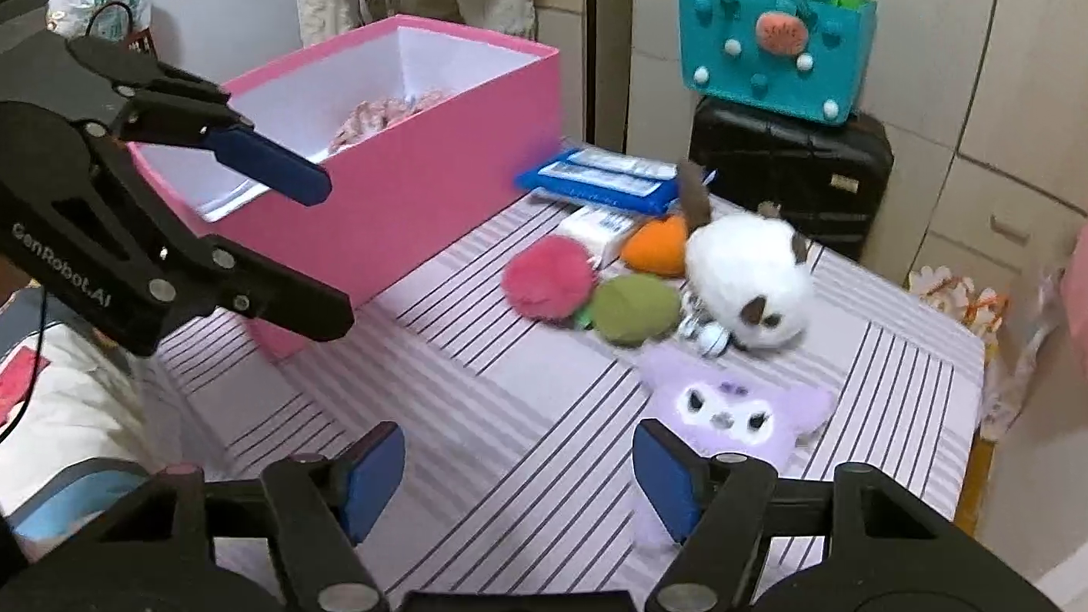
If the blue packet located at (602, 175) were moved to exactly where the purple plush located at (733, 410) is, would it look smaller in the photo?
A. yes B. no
B.
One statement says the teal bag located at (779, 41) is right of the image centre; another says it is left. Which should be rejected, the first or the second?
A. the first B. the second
B.
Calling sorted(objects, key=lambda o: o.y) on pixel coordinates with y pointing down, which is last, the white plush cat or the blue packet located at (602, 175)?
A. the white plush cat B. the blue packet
A.
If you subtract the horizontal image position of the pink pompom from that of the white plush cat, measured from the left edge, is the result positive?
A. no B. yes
B.
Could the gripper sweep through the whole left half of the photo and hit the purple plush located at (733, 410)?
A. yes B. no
B.
